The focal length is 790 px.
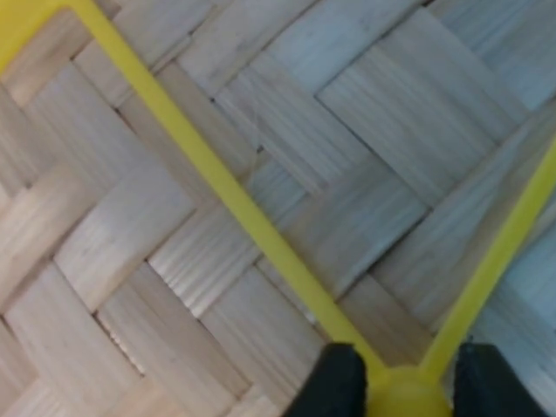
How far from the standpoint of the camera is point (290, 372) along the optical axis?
0.133m

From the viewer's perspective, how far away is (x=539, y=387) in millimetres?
126

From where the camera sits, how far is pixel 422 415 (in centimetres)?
11.4

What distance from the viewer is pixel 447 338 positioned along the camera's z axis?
0.128 m

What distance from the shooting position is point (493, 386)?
97 millimetres

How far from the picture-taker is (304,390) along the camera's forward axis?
0.100 meters

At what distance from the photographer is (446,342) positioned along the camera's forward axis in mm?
128

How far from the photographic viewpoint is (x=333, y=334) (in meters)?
0.131

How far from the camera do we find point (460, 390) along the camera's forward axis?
101 millimetres
